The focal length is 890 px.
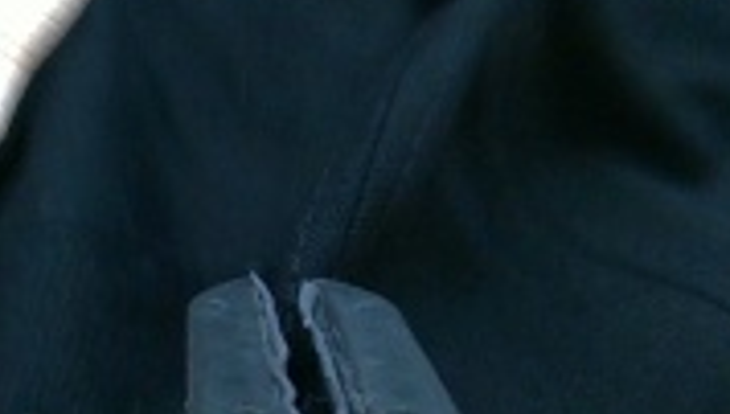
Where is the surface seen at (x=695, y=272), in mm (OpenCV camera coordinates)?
(49, 10, 145)

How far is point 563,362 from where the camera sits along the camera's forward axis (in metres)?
0.139

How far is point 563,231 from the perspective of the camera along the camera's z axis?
15.4 cm

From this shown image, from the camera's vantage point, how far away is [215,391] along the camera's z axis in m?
0.082

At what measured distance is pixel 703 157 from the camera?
162mm

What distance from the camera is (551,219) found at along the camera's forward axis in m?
0.154

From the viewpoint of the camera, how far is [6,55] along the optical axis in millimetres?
289

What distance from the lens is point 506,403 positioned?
136mm

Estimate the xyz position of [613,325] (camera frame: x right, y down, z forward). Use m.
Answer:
(0.036, 0.018, 0.141)

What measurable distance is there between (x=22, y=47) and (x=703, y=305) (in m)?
0.235

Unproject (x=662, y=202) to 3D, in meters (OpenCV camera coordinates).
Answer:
(0.047, 0.000, 0.157)

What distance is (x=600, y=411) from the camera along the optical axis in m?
0.134

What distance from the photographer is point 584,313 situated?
0.473ft

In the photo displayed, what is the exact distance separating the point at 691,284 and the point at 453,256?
1.37 inches
